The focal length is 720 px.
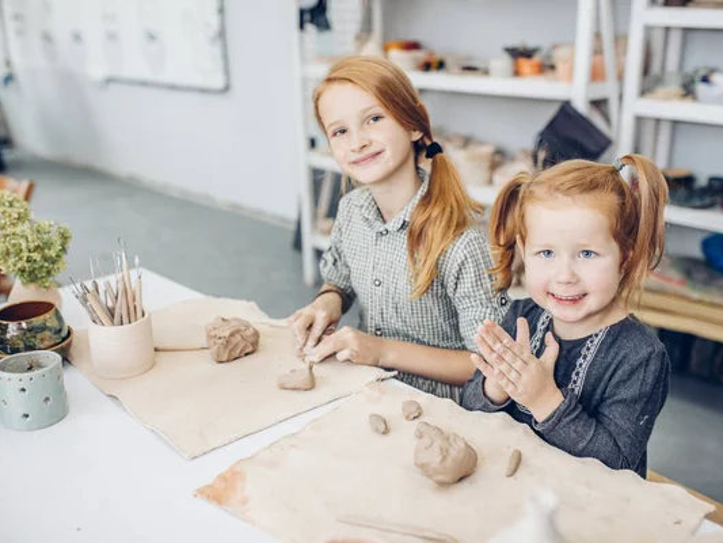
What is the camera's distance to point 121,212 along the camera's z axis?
4652 mm

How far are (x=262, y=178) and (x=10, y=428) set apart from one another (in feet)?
11.1

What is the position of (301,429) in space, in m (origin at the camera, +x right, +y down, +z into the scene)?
(-0.09, 0.23, 1.04)

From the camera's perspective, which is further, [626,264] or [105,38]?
[105,38]

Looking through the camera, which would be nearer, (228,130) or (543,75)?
(543,75)

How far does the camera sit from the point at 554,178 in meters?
1.05

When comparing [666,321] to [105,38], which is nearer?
[666,321]

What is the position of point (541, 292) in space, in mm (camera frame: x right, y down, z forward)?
(268, 31, 1060)

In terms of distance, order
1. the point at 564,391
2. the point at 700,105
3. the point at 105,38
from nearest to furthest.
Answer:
the point at 564,391 → the point at 700,105 → the point at 105,38

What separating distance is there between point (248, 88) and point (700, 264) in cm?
271

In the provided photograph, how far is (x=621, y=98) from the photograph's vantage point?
2.49 metres

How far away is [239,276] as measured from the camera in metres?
3.53

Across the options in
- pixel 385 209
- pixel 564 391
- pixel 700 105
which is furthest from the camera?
pixel 700 105

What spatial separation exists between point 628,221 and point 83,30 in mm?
5184

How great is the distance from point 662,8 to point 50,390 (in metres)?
2.04

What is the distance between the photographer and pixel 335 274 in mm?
1611

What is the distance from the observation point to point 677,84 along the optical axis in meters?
2.34

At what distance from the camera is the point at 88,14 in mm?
5154

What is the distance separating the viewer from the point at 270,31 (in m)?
3.91

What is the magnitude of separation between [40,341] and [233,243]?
2796 mm

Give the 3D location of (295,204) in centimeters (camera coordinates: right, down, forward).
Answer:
(-39, -40, 423)

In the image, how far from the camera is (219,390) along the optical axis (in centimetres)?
116

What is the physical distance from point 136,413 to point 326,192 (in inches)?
96.5
